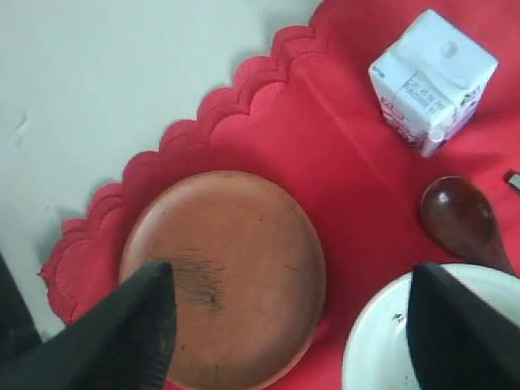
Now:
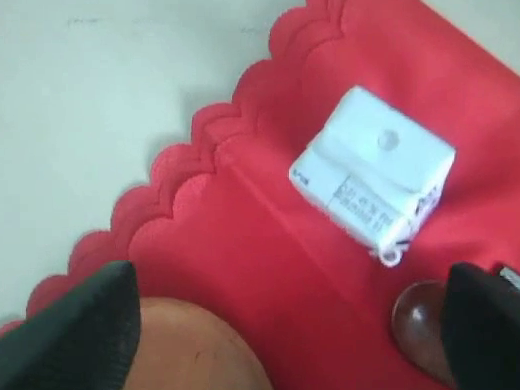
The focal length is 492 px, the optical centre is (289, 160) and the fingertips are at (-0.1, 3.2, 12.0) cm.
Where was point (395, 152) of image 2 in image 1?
[452, 58]
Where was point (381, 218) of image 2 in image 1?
[436, 104]
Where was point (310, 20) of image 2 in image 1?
out of view
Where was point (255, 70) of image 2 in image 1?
[331, 1]
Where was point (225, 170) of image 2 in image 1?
[297, 80]
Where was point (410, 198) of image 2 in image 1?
[459, 92]
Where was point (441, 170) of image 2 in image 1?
[485, 74]
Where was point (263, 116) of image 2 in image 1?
[334, 39]
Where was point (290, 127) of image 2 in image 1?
[356, 50]
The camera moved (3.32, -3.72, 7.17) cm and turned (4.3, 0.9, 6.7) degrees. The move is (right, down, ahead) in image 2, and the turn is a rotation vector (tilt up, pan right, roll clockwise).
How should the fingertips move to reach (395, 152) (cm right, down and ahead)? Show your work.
Match in image 1: (452, 58)
Lens distortion: small
With the camera's turn undone = (452, 58) rotated by (-4.3, -0.9, -6.7) degrees = (431, 79)
Disparity in y = 79 − 152 = -73 px
Pixels from centre = 79 − 160 = -81 px
Depth = (focal length × move down − pixels from centre × move ahead) ÷ disparity = (492 × (-3.72) − (-81) × 7.17) ÷ (-73) = (-1830.24 − (-580.77)) ÷ (-73) = -1249.47 ÷ (-73) = 17.1 cm
Right of the camera = (x − centre x) × depth ÷ focal length = (395 − 289) × 17.1 ÷ 492 = 3.7 cm
Down from the camera = (y − centre y) × depth ÷ focal length = (152 − 160) × 17.1 ÷ 492 = -0.3 cm
Offset = (right, down, depth) − fingertips = (3.7, -0.3, 17.1) − (-0.1, 3.2, 12.0) = (3.8, -3.5, 5.1) cm
Between the fingers? no
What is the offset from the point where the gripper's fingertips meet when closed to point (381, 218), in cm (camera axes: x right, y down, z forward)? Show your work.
Match in image 1: (436, 104)
Lens distortion: small
With the camera's turn undone = (436, 104) rotated by (-4.3, -0.9, -6.7) degrees = (421, 125)
Disparity in y = 125 − 218 = -93 px
Pixels from centre = 125 − 160 = -35 px
Depth = (focal length × move down − pixels from centre × move ahead) ÷ disparity = (492 × (-3.72) − (-35) × 7.17) ÷ (-93) = (-1830.24 − (-250.95)) ÷ (-93) = -1579.29 ÷ (-93) = 17.0 cm
Right of the camera = (x − centre x) × depth ÷ focal length = (381 − 289) × 17.0 ÷ 492 = 3.2 cm
Down from the camera = (y − centre y) × depth ÷ focal length = (218 − 160) × 17.0 ÷ 492 = 2.0 cm
Offset = (right, down, depth) − fingertips = (3.2, 2.0, 17.0) − (-0.1, 3.2, 12.0) = (3.3, -1.2, 5.0) cm
Between the fingers? no
